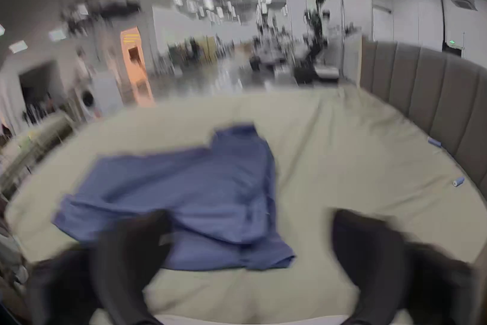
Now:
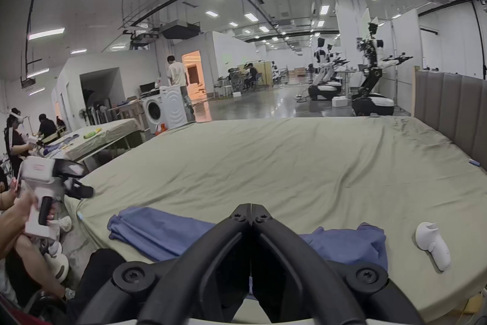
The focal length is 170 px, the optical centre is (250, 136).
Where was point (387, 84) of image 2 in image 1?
[333, 56]
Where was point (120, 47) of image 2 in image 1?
[57, 37]
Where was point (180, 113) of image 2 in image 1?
[116, 99]
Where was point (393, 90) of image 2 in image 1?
[340, 61]
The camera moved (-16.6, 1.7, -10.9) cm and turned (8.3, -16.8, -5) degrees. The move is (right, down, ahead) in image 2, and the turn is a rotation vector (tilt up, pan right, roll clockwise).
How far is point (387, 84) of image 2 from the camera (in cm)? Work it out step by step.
In image 1: (333, 56)
Lens distortion: too large to triangulate
Estimated depth ≈ 287.0 cm
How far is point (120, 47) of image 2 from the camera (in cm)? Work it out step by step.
In image 1: (57, 37)
Lens distortion: too large to triangulate
Estimated depth ≈ 539.4 cm
